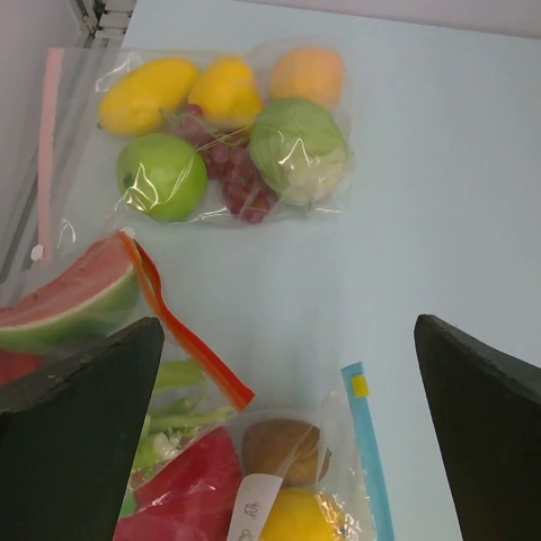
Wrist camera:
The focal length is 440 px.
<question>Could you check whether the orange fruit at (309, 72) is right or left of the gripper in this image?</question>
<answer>Right</answer>
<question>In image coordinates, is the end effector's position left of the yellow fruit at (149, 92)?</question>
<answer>No</answer>
